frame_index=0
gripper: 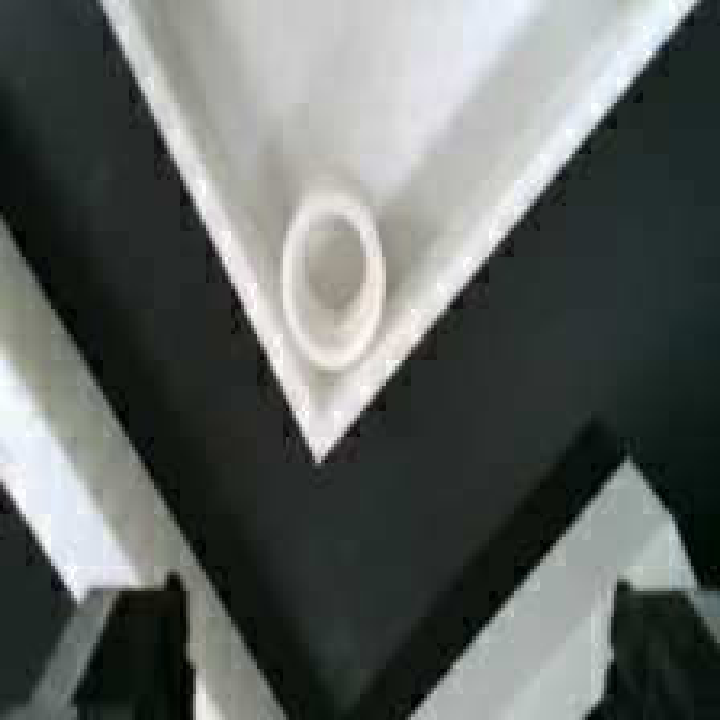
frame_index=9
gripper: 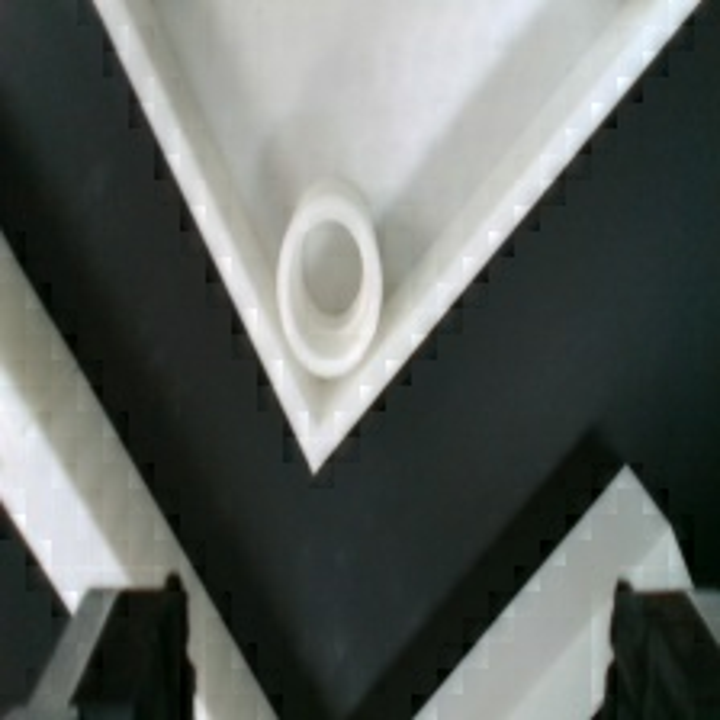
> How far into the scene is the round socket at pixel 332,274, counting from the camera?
The camera is 0.173 m from the round socket at pixel 332,274.
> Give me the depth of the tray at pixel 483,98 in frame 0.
0.169 m or so.
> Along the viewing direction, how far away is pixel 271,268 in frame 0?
It's 0.167 m away.
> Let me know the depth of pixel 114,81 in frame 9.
It's 0.169 m away.
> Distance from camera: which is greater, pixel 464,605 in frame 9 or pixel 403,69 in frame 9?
Pixel 464,605 in frame 9.
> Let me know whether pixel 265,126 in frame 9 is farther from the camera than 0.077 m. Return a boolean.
true
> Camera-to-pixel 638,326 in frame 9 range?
I'd estimate 0.189 m.
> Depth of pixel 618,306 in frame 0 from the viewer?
It's about 0.190 m away.
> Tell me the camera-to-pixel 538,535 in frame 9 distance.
Roughly 0.202 m from the viewpoint.
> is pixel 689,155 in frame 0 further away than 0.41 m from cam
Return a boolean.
false
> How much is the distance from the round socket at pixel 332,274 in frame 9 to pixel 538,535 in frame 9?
Around 0.101 m, point to point.
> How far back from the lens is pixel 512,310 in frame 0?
Somewhere near 0.188 m.
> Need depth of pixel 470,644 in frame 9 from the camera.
Somewhere near 0.209 m.
